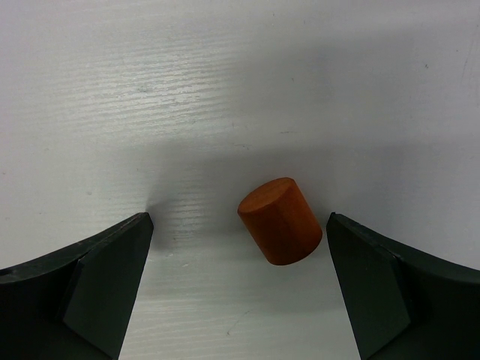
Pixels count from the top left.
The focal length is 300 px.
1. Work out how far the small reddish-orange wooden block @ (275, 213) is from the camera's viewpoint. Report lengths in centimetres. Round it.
I'd estimate 12 cm.
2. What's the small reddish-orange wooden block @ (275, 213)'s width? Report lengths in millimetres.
About 28 mm across.
